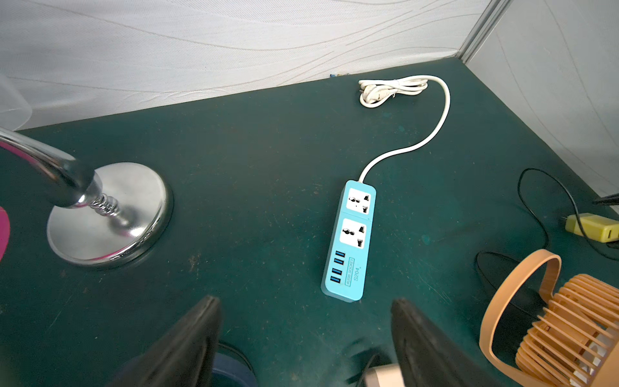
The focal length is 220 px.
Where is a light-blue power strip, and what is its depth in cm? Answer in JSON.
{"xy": [347, 260], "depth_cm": 28.5}
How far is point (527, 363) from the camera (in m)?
0.236
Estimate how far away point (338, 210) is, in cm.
33.2
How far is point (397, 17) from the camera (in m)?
0.460
